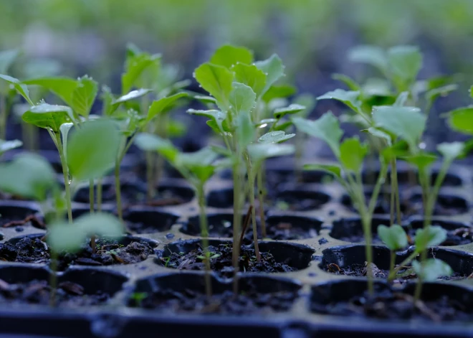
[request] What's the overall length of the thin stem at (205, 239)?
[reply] About 0.027 m, I think.
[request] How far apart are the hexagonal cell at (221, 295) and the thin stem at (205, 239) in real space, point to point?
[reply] roughly 0.017 m
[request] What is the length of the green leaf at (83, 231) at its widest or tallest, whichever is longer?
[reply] Roughly 0.016 m at its longest.
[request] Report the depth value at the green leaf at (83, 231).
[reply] It's about 0.159 m away.
